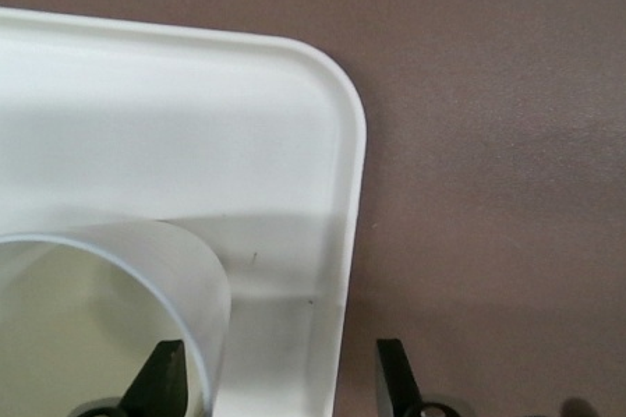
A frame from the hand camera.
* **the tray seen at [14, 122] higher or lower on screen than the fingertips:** higher
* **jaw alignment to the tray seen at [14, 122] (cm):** left by 10.0, up by 7.2
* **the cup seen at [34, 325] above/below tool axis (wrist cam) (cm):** up by 0.8
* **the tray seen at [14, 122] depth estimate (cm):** 19.9
